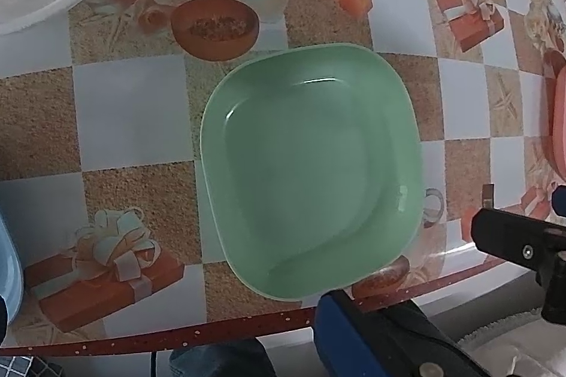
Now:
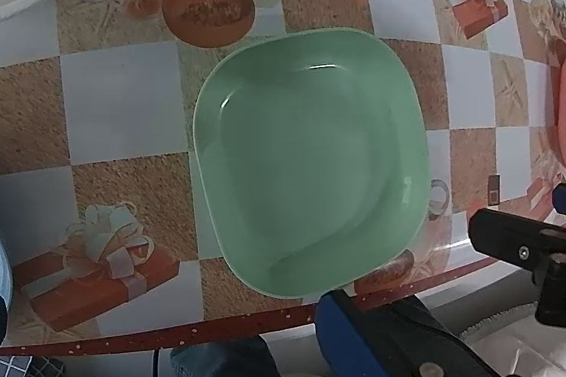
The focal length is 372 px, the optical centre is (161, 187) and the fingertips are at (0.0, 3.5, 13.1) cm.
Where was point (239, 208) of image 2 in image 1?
[242, 214]
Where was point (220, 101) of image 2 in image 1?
[225, 112]
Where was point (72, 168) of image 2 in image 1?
[82, 174]
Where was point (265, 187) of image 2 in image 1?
[267, 194]
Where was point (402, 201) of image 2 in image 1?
[397, 209]
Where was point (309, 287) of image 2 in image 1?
[309, 289]
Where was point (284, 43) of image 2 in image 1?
[287, 58]
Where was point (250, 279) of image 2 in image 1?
[252, 281]
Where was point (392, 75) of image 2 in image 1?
[389, 88]
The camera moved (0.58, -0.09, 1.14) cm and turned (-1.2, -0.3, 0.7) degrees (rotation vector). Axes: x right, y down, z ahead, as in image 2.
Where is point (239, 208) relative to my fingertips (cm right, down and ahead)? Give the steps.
In image 1: (242, 214)
Lens distortion: small
Without the rotation = (242, 214) rotated by (1.2, 0.3, -0.7) degrees = (244, 205)
Parallax in x = 244 - 239 = 5 px, too small to triangulate
Depth ≈ 24.6 cm
Right of the camera = (x - centre x) * depth / focal length = (239 - 161) * 24.6 / 372 = 5.2 cm
Down from the camera = (y - centre y) * depth / focal length = (208 - 187) * 24.6 / 372 = 1.4 cm
From the fingertips = (right, down, depth) - fingertips = (5.2, 1.4, 24.6) - (0.0, 3.5, 13.1) = (5.2, -2.1, 11.5) cm
If I closed now, would that point be between the fingertips? no
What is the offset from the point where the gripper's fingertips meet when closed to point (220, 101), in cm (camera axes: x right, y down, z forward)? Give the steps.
In image 1: (225, 112)
Lens distortion: small
Without the rotation = (225, 112) rotated by (1.2, 0.3, -0.7) degrees = (226, 103)
Parallax in x = 226 - 220 = 6 px, too small to triangulate
Depth ≈ 23.4 cm
Right of the camera ≈ 3.8 cm
Down from the camera ≈ -5.6 cm
From the fingertips = (right, down, depth) - fingertips = (3.8, -5.6, 23.4) - (0.0, 3.5, 13.1) = (3.8, -9.1, 10.3) cm
If I closed now, would that point be between the fingertips? no
